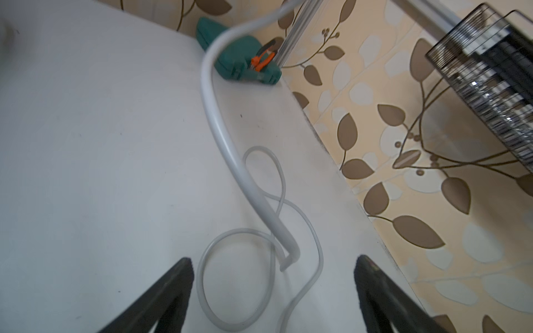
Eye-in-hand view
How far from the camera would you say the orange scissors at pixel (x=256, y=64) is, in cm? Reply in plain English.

Looking through the camera, the orange scissors at pixel (x=256, y=64) is about 59 cm away.

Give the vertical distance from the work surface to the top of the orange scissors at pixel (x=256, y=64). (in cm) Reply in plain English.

The top of the orange scissors at pixel (x=256, y=64) is 7 cm above the work surface.

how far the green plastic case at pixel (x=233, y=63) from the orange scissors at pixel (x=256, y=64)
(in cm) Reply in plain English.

The distance from the green plastic case at pixel (x=233, y=63) to the orange scissors at pixel (x=256, y=64) is 10 cm.

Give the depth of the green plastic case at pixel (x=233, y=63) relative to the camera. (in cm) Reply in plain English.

The z-distance from the camera to the green plastic case at pixel (x=233, y=63) is 51 cm.

